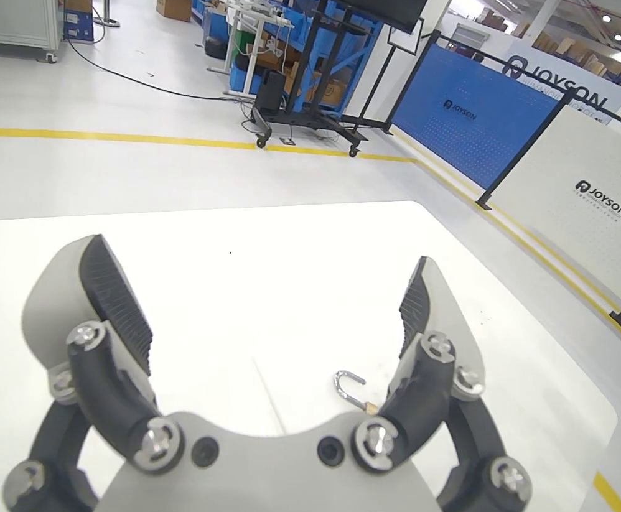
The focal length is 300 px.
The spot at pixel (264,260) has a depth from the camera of 0.44 meters.
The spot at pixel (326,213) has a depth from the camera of 0.60 meters.
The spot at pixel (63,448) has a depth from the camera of 0.06 meters.
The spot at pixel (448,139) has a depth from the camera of 3.20 meters.
